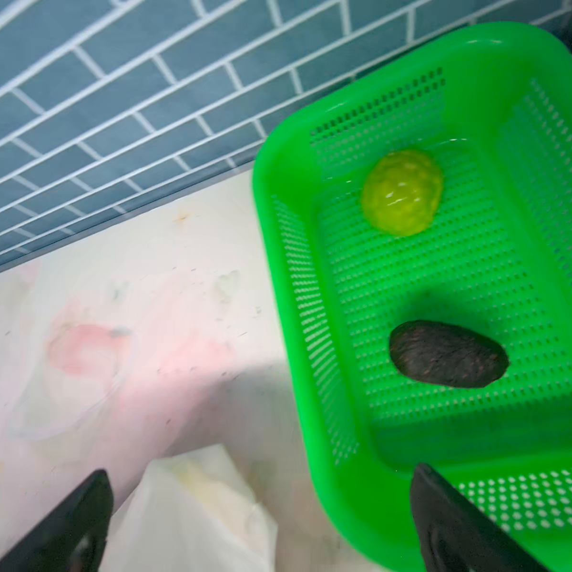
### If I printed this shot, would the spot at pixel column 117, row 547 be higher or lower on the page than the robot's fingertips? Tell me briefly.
In the shot, the spot at pixel column 117, row 547 appears lower than the robot's fingertips.

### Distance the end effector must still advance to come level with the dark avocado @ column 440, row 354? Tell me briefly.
Around 0.154 metres forward.

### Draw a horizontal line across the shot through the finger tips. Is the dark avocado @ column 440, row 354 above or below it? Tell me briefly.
The dark avocado @ column 440, row 354 appears above the finger tips in the shot.

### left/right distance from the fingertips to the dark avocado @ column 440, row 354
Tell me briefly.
Probably 0.155 metres to the right.

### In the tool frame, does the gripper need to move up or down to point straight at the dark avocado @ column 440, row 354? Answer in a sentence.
Move the gripper down.

